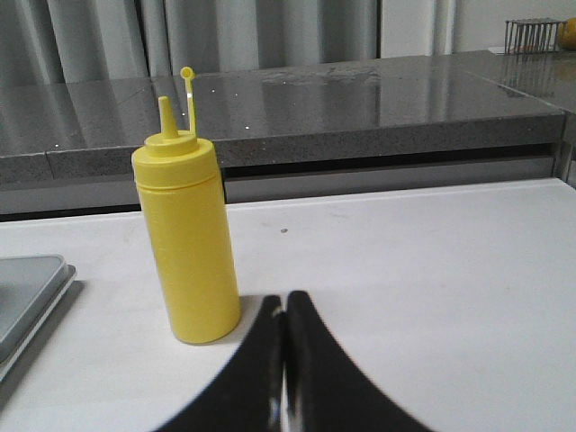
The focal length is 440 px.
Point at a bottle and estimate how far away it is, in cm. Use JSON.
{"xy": [187, 242], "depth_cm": 33.8}
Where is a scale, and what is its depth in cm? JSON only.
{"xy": [28, 288], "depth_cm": 40.8}
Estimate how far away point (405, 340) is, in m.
0.359
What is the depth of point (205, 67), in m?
1.162
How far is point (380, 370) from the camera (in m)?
0.333
